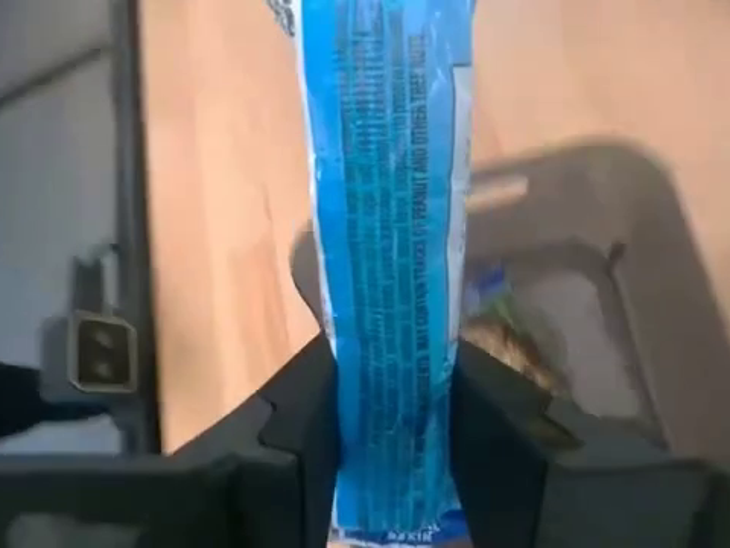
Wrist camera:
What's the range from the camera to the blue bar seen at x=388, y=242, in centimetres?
7.8 cm

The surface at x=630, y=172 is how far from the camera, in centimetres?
17.7 cm

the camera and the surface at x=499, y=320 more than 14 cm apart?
yes

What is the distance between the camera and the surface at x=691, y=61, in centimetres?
24.7 cm

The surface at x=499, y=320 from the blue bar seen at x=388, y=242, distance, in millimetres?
160 mm

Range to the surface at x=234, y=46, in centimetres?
35.2 cm

